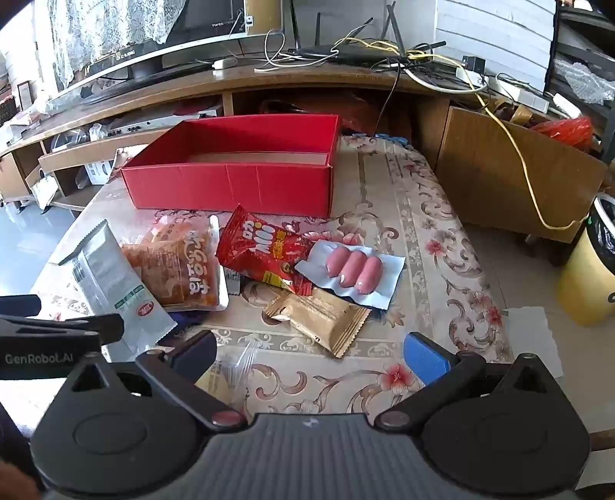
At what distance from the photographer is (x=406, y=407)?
61mm

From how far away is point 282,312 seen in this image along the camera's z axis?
0.242 meters

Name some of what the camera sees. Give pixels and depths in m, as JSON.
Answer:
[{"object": "crimped gold wrapper", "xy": [323, 319], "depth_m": 0.232}]

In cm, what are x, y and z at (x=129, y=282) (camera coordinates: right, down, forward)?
(-16.1, 1.3, 21.9)

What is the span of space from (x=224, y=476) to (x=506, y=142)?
57.4cm

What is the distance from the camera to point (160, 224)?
11.74 inches

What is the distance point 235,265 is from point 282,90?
1.489 feet

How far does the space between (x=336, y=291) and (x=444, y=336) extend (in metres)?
0.106

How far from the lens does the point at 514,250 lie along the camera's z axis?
2.139ft

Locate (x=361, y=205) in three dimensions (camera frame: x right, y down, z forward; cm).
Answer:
(6.4, -7.7, 35.0)

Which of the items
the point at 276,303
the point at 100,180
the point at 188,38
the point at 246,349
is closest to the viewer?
the point at 246,349

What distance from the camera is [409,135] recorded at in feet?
1.899

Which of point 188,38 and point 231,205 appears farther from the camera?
point 188,38

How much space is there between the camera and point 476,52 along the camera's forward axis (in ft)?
1.740

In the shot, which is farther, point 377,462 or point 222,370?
point 222,370

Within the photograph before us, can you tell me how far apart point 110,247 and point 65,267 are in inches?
2.33

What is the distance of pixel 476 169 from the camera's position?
1.471 ft

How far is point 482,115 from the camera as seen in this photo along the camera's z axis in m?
0.375
